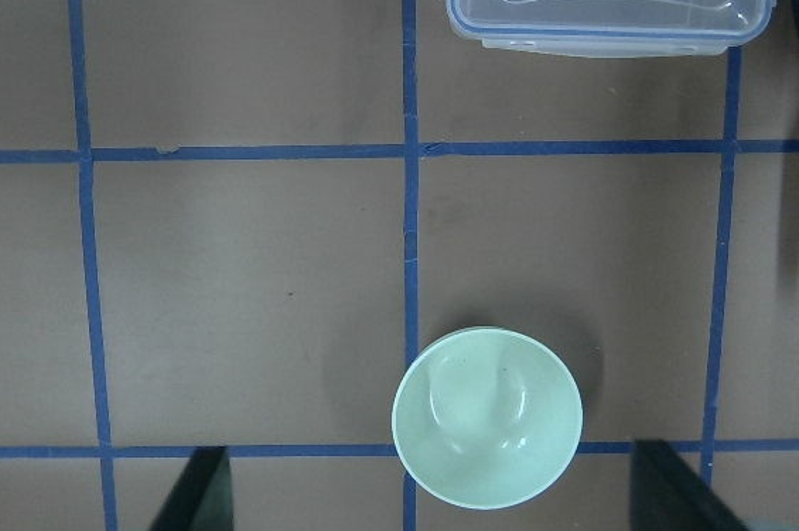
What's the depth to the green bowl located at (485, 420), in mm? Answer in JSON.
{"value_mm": 518}
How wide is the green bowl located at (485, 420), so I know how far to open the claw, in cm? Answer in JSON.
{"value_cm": 13.1}
